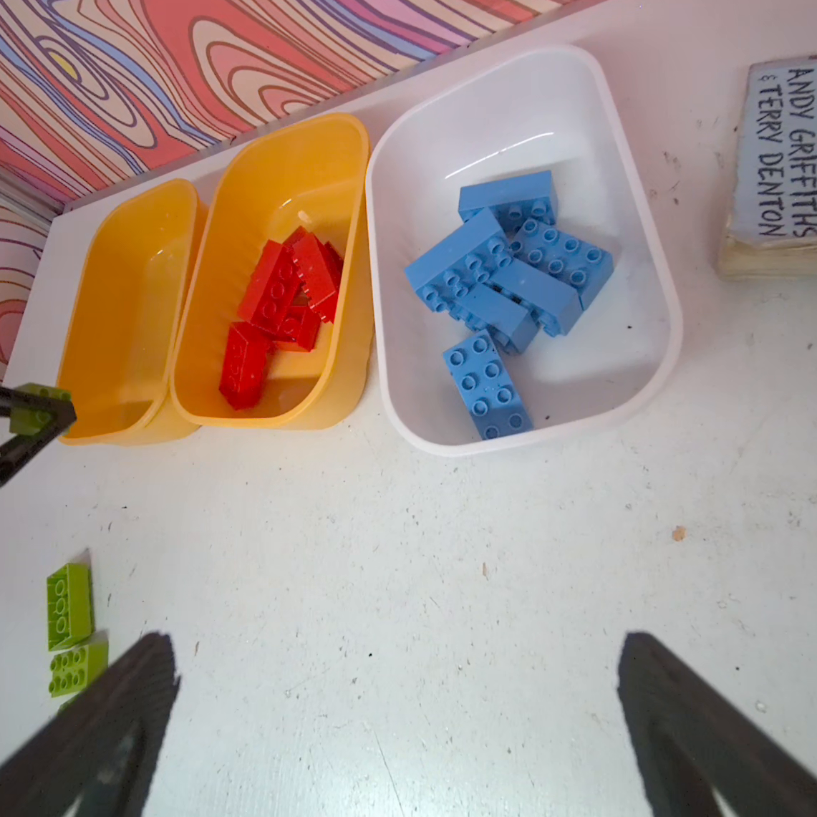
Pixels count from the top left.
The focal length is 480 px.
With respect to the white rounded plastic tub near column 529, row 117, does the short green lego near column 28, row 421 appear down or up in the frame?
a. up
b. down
b
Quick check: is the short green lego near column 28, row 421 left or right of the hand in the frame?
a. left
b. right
a
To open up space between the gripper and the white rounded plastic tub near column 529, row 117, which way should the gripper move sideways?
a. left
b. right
a
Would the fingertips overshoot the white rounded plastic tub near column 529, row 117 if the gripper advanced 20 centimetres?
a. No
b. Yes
a
